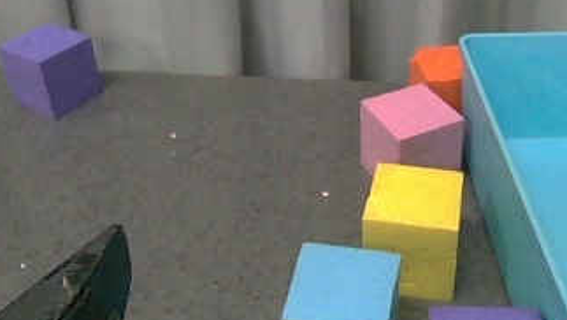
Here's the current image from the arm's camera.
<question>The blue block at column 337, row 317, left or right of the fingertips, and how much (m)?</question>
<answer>0.012 m to the left.</answer>
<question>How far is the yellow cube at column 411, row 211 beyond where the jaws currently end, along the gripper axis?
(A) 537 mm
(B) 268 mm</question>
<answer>B</answer>
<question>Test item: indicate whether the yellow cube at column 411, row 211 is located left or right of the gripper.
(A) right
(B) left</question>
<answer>A</answer>
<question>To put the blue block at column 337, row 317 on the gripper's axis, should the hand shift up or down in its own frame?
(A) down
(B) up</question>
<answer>A</answer>
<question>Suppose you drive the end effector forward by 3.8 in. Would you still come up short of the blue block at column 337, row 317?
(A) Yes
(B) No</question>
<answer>A</answer>
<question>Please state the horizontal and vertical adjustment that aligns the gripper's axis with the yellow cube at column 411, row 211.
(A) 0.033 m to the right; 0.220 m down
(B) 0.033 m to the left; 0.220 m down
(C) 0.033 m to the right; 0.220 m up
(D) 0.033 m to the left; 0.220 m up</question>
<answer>A</answer>
